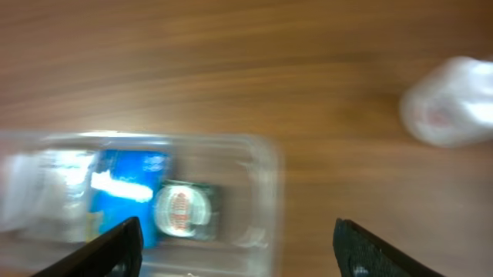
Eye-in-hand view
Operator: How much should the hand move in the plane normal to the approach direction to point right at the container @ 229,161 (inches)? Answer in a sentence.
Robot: Aligning the claw with the container @ 229,161 in the gripper's own frame takes 0.8 inches left and 3.5 inches down.
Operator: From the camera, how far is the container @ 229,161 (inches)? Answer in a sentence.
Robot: The camera is 12.6 inches from the container @ 229,161.
